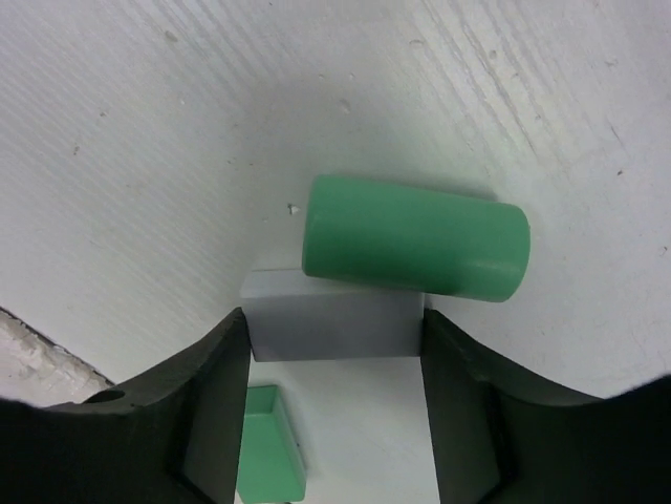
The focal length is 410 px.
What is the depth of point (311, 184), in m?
0.114
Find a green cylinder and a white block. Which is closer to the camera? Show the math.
Green cylinder: pixel (414, 238), depth ~ 10.9 cm
White block: pixel (333, 334), depth ~ 13.8 cm
Depths: 10.9 < 13.8
Closer: green cylinder
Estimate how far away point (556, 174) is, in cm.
11.8
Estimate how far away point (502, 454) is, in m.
0.069
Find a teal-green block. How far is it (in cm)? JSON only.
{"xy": [269, 446], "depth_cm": 16.6}
